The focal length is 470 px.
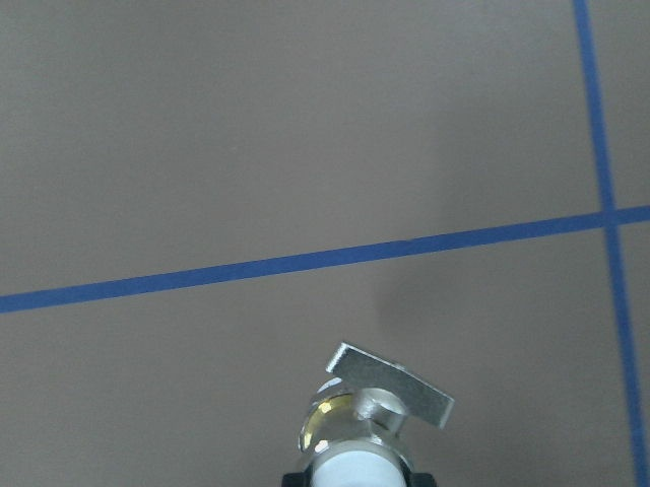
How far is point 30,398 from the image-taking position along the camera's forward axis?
284mm

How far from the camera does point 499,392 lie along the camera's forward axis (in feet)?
1.024

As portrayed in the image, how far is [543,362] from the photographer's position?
31.6 centimetres

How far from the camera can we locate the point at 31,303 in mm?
286

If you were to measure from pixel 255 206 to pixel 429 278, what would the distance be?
12.3cm

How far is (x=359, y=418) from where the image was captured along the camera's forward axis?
174 mm

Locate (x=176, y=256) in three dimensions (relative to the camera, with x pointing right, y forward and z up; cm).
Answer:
(-9.3, 29.6, -0.7)

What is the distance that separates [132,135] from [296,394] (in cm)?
19.3

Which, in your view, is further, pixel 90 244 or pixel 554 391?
pixel 554 391

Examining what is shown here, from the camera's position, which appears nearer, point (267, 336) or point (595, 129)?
point (267, 336)

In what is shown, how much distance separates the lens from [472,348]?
0.312 metres

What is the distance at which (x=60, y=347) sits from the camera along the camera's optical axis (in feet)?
0.940

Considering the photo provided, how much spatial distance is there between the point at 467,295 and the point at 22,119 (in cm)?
30.3

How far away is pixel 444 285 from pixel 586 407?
128mm

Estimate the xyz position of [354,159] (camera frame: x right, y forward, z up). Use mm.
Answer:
(20, 309, 56)

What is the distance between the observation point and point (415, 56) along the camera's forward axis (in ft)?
1.039

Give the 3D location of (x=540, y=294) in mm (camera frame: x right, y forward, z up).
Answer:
(146, 318, -33)

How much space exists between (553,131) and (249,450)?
0.292 m

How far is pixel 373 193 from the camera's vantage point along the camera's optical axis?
310 millimetres

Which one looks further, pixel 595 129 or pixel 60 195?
pixel 595 129

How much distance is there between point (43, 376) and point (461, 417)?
0.865 feet
